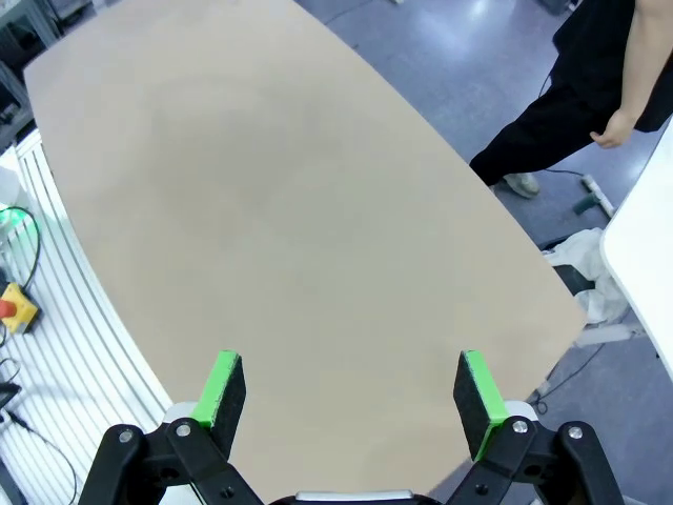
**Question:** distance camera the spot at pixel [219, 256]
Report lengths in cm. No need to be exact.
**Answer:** About 54 cm.

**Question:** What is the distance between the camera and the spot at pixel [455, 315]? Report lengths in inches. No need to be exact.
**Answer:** About 22 in.

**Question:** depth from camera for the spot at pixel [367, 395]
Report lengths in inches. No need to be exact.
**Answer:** About 20 in.

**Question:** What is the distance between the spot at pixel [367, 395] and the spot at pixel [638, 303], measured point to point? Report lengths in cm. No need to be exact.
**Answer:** About 58 cm.

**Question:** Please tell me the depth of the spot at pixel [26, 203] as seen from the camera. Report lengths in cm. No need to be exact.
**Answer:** About 67 cm.

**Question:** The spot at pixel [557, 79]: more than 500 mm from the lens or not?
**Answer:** Yes.

